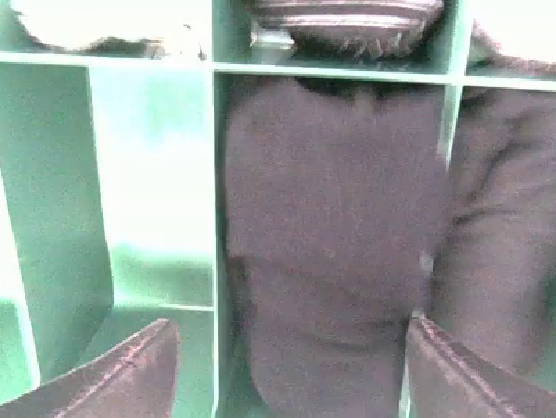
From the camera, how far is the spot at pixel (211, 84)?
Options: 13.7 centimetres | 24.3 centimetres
13.7 centimetres
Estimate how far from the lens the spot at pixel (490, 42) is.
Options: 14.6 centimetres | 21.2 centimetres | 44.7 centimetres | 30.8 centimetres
14.6 centimetres
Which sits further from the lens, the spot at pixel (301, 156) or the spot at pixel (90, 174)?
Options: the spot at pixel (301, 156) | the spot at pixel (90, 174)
the spot at pixel (90, 174)
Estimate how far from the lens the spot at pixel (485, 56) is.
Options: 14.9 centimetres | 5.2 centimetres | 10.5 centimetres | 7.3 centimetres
14.9 centimetres
